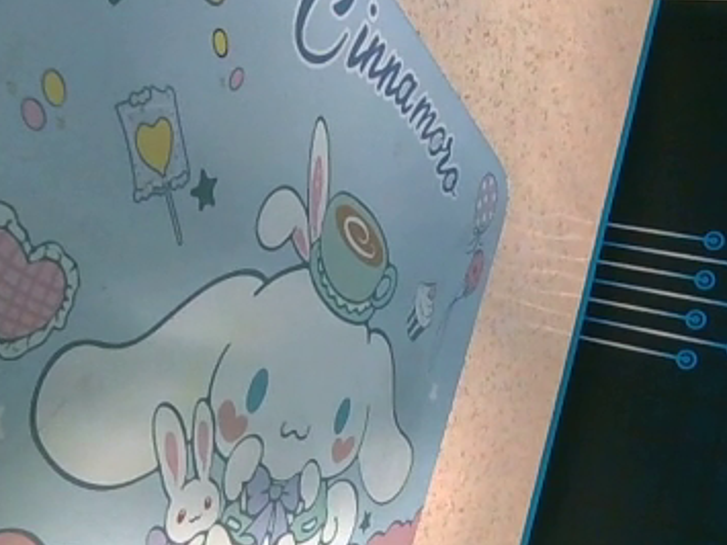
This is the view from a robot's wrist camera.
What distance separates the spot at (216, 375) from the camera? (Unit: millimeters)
Roughly 133 millimeters from the viewpoint.
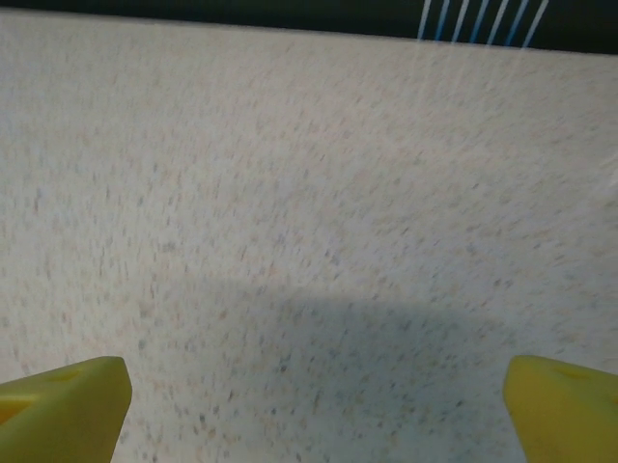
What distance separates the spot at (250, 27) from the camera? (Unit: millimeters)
Roughly 429 millimeters from the viewpoint.
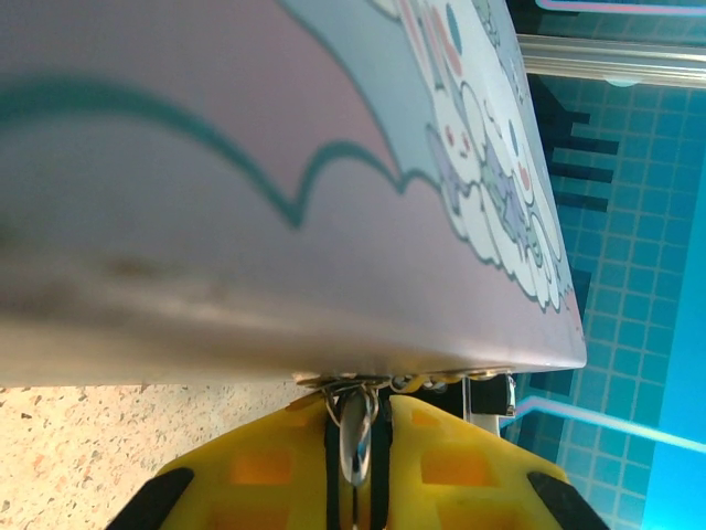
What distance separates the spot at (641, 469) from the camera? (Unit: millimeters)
Roughly 551 millimeters from the viewpoint.
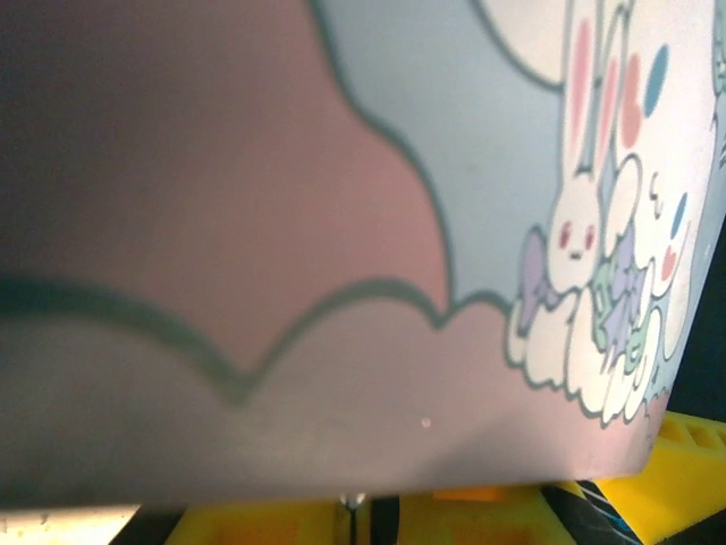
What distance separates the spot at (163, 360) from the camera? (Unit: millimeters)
Roughly 38 millimeters from the viewpoint.
